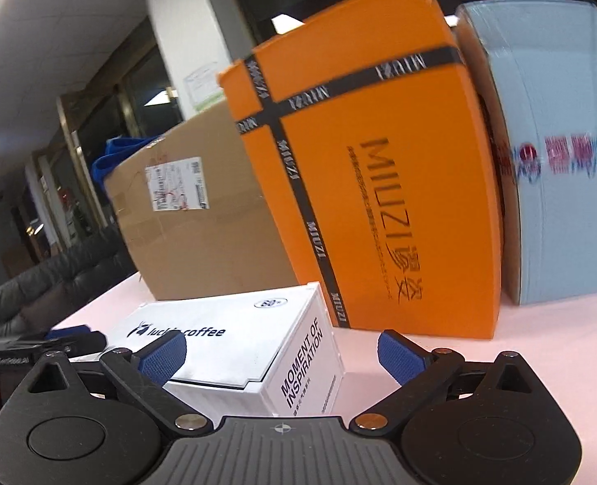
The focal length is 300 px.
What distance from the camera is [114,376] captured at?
69 millimetres

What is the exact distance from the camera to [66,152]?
11.078 feet

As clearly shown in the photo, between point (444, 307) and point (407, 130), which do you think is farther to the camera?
point (444, 307)

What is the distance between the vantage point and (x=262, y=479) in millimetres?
39

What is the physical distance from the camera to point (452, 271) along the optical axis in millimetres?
220

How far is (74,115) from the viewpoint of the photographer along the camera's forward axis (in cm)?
219.2

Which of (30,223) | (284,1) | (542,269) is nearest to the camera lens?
(542,269)

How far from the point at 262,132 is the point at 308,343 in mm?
183

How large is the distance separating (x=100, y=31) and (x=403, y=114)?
3.02 m

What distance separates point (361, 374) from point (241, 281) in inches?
10.25

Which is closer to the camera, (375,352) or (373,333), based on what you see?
(375,352)

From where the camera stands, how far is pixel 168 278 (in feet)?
1.75

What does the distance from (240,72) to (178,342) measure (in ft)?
0.76

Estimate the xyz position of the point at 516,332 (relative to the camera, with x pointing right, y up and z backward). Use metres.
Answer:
(0.197, -0.076, -0.215)

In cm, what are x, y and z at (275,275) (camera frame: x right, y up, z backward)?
(-3.2, -4.5, -42.1)

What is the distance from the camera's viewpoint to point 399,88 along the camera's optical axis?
0.18m

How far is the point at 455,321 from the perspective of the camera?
0.24m

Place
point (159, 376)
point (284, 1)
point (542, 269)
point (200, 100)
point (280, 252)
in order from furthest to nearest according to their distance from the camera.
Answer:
point (284, 1) → point (200, 100) → point (280, 252) → point (542, 269) → point (159, 376)

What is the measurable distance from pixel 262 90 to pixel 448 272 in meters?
0.21

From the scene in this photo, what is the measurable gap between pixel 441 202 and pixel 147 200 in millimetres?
449

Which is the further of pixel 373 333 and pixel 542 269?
pixel 373 333

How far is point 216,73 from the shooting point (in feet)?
5.29

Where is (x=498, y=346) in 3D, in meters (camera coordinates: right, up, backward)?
(0.173, -0.086, -0.211)
